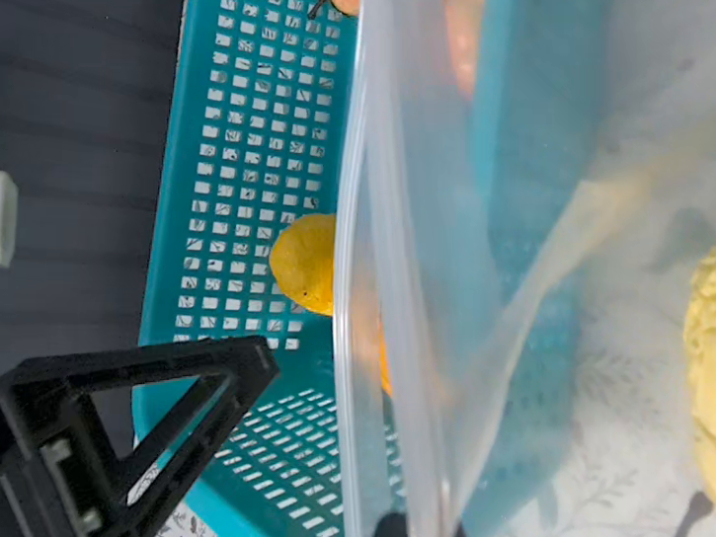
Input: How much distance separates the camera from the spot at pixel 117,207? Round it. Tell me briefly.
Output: Approximately 29 inches.
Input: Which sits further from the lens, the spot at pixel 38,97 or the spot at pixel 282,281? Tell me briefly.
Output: The farther one is the spot at pixel 38,97.
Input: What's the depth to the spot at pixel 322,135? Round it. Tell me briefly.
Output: That's 17 inches.
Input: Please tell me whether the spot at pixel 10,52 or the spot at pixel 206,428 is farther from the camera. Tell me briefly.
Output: That would be the spot at pixel 10,52.
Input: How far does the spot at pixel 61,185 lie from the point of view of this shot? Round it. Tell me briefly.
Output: About 27 inches from the camera.
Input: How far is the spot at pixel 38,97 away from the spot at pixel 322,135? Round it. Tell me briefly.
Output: Roughly 15 inches.
